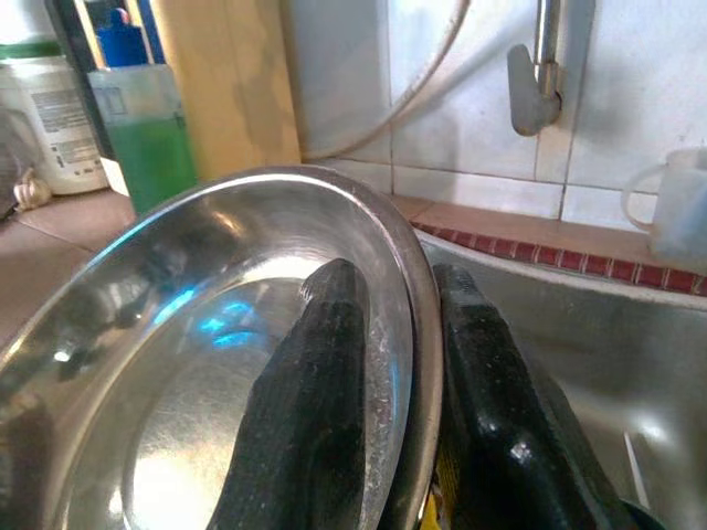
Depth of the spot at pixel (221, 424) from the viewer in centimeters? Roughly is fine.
14

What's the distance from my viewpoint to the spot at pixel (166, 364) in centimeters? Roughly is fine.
17

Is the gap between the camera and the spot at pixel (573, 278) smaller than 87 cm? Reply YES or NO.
YES.

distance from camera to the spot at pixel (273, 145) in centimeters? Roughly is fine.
51

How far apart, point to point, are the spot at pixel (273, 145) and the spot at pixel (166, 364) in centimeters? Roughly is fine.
38

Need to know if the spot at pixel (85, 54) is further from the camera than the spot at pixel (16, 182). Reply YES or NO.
NO.

